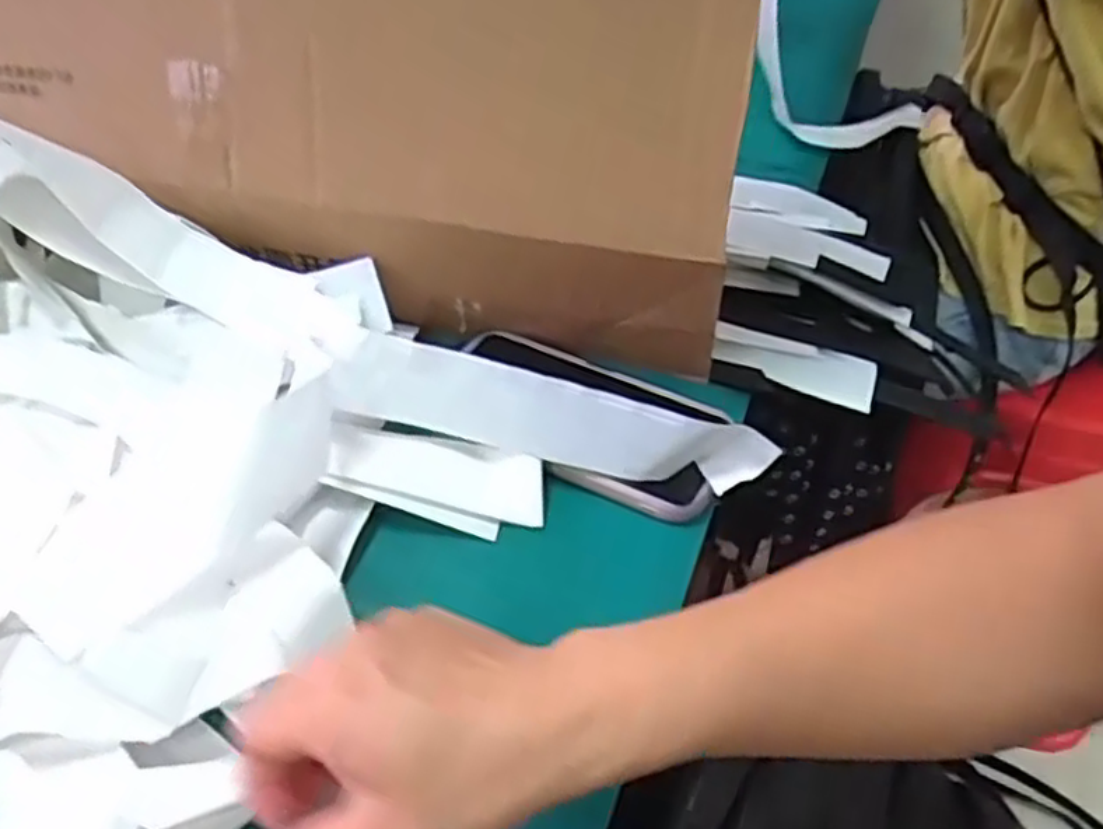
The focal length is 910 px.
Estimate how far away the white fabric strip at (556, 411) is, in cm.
46.9
